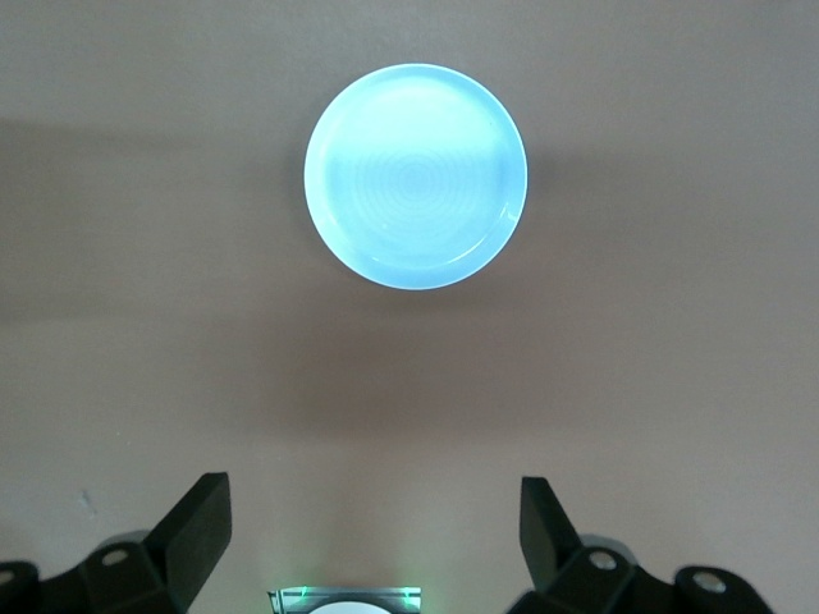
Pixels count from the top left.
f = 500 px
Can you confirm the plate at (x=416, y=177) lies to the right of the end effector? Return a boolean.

true

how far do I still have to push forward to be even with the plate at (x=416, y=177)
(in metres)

approximately 0.282 m

